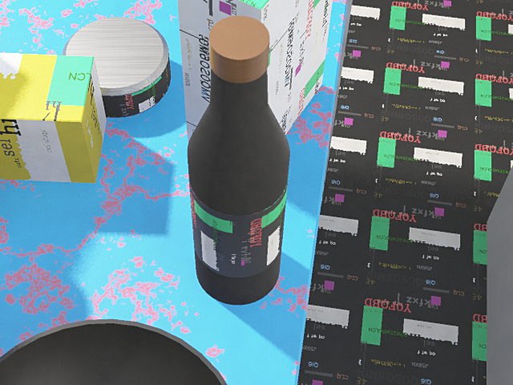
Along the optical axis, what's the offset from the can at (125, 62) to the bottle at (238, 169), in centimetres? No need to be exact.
-20 cm

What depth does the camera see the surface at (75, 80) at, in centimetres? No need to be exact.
61 cm

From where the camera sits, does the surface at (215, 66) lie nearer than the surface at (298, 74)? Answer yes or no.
yes

